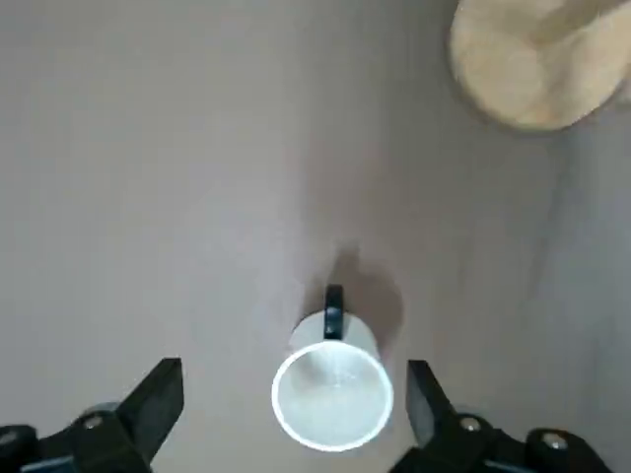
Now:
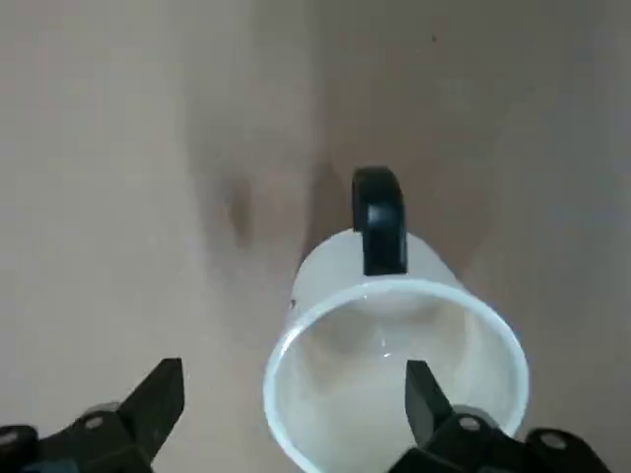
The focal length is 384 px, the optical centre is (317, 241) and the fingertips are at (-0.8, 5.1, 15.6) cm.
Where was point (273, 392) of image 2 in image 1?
[277, 393]
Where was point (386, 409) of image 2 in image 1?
[337, 408]
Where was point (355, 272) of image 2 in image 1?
[319, 336]
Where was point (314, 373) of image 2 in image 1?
[298, 385]
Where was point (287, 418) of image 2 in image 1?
[284, 408]
